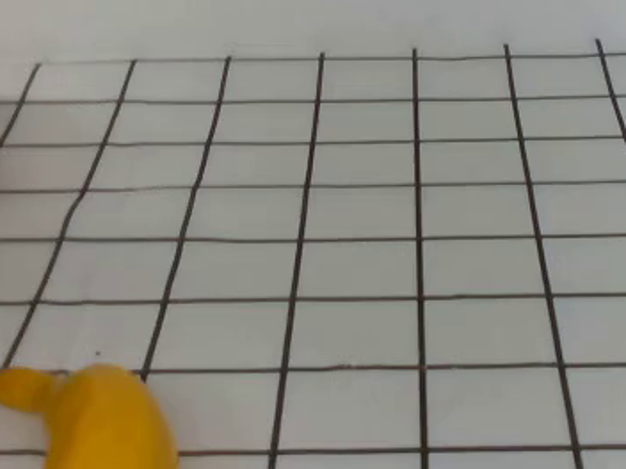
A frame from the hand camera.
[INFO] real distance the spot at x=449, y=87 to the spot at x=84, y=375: 0.293 meters
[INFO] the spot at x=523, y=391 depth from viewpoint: 0.383 meters
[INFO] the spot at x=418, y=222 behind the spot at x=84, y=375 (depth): 0.122 meters
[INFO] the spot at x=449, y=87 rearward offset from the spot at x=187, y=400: 0.191 meters
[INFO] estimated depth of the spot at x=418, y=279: 0.440 meters
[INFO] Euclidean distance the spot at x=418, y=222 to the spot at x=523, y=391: 0.115 meters
